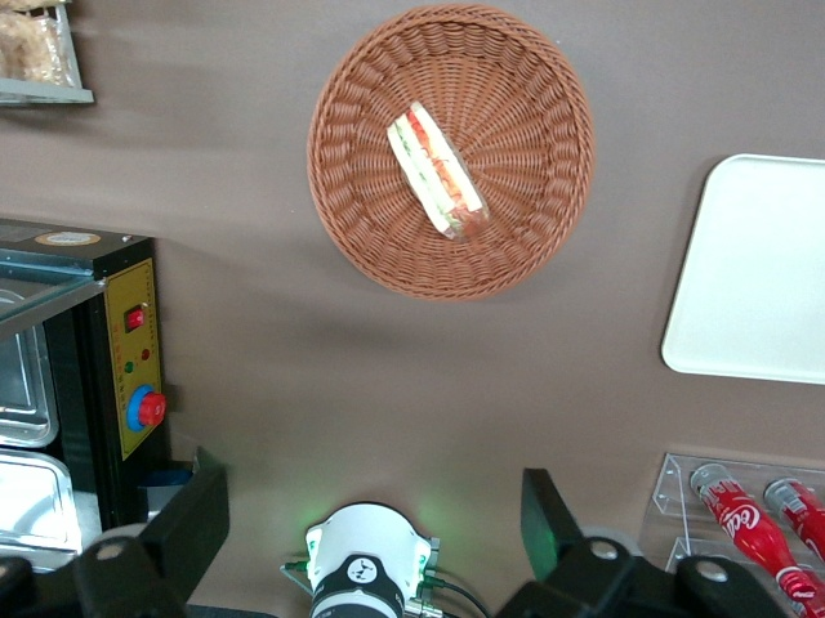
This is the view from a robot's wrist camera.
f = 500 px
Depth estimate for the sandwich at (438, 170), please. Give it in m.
The camera is 0.479 m from the sandwich at (438, 170).

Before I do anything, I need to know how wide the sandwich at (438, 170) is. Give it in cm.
That'd be about 5.3 cm.

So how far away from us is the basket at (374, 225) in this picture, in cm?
Roughly 58.4 cm from the viewpoint.

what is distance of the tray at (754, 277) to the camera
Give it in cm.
Roughly 59.5 cm.

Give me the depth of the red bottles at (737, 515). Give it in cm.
It's about 60.8 cm away.

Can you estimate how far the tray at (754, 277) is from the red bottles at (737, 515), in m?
approx 0.292 m

